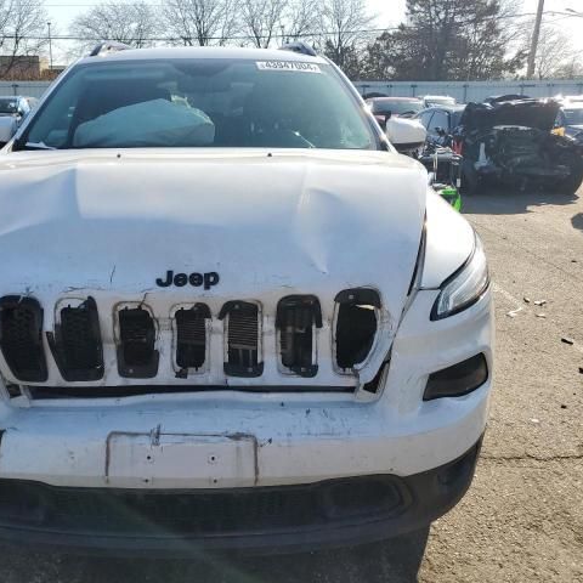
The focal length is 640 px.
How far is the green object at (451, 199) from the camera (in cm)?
580.3
